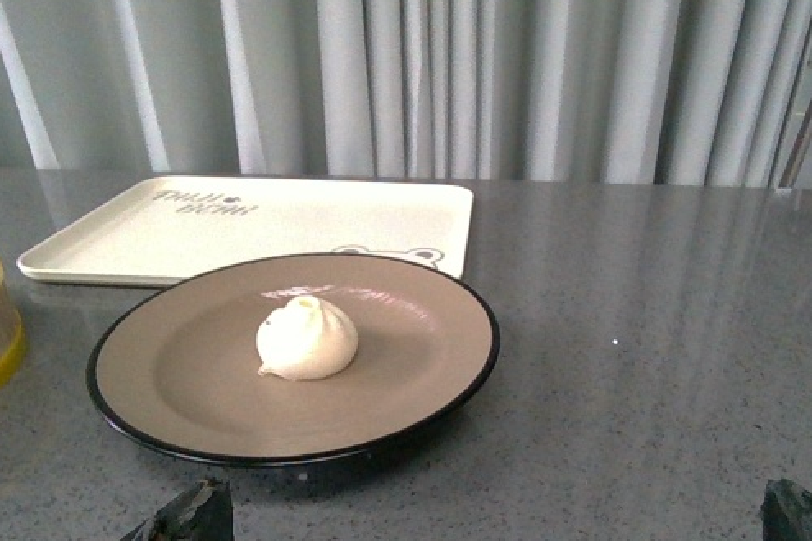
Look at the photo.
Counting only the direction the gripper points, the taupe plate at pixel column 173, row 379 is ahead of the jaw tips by 23 cm.
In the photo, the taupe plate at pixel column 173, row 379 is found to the left of the gripper.
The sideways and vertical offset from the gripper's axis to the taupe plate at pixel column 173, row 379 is 15 cm left and 13 cm down.
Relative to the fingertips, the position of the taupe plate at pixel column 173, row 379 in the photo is higher.
